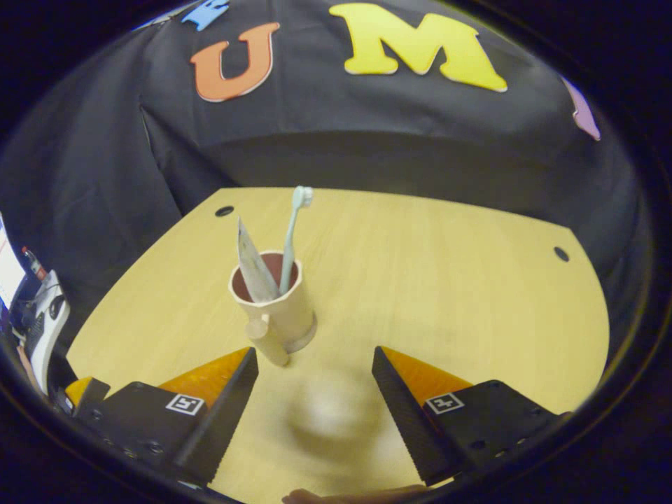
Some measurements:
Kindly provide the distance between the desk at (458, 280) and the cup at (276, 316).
25.4 cm

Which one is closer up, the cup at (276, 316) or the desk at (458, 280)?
The cup

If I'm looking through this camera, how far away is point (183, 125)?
39.2 cm

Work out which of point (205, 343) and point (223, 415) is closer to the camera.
Point (223, 415)

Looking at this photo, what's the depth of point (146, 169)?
45.7 cm

